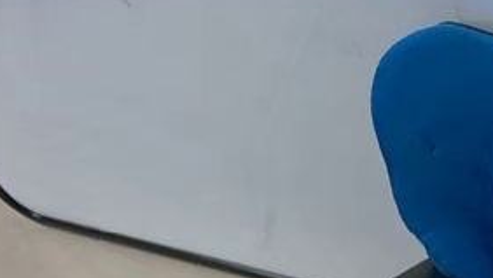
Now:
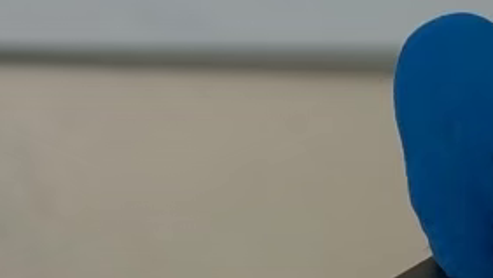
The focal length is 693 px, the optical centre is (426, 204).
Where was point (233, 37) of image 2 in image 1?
out of view
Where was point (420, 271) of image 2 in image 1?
on the gripper
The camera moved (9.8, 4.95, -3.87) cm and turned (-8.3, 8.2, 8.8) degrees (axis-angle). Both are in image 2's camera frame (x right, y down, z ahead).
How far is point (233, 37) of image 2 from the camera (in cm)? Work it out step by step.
Same point in image 1: out of view, so can't triangulate
Depth ≈ 18.3 cm
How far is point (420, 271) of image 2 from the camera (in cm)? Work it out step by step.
Same point in image 1: it moves with the camera, so can't triangulate
Depth ≈ 8.6 cm
